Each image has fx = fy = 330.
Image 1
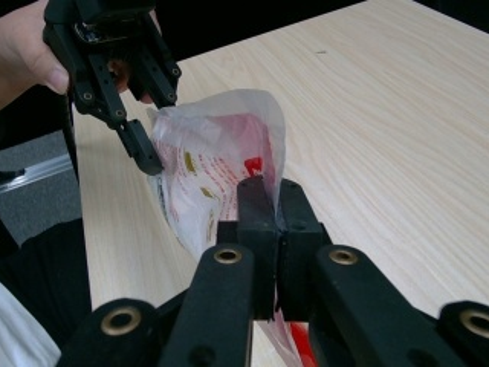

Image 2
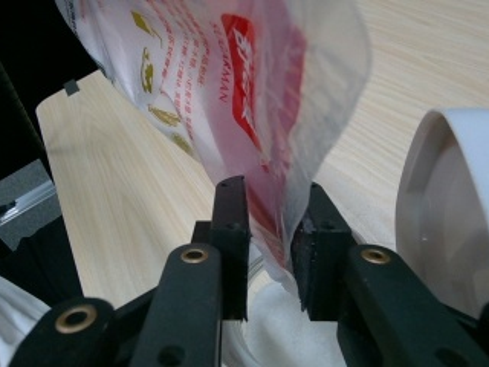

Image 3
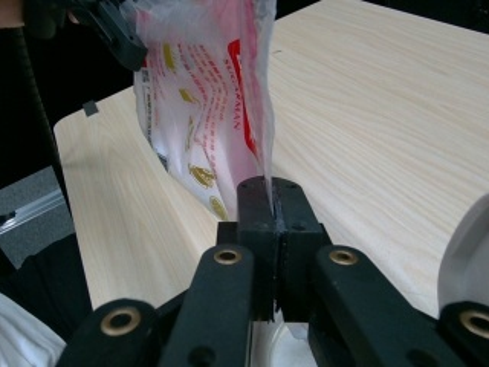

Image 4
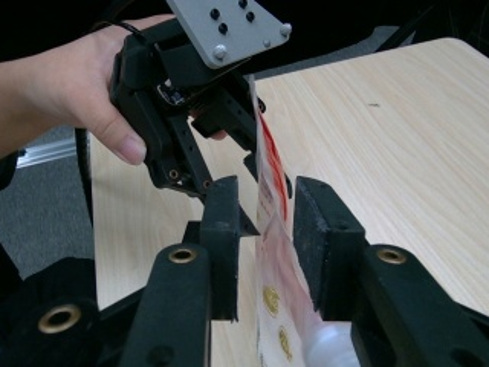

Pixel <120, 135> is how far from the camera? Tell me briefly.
Measured from the camera, pixel <120, 135> is 19.2 cm away.
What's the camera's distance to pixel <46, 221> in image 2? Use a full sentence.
The z-distance from the camera to pixel <46, 221> in image 2 is 122.6 cm.
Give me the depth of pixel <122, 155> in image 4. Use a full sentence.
The distance between the lens and pixel <122, 155> in image 4 is 19.4 cm.
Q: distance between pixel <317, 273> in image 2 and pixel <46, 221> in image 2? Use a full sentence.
Going straight from pixel <317, 273> in image 2 to pixel <46, 221> in image 2 covers 138.4 cm.
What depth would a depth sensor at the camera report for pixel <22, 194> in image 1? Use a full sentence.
The distance from the camera to pixel <22, 194> in image 1 comes out to 122.9 cm.
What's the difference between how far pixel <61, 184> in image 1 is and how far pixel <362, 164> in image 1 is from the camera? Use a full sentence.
The front-to-back separation from pixel <362, 164> in image 1 back to pixel <61, 184> in image 1 is 88.6 cm.
